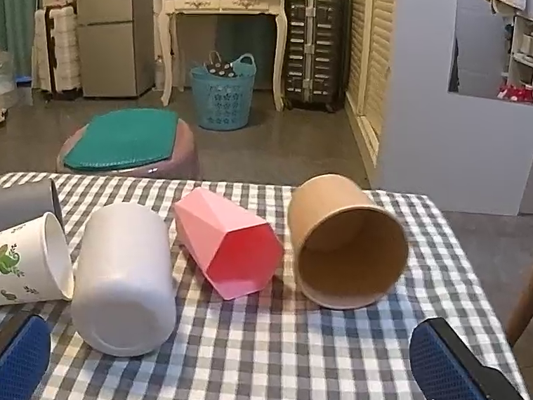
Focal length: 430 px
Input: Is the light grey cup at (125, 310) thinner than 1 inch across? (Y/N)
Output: N
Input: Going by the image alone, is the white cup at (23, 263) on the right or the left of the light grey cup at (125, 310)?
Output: left
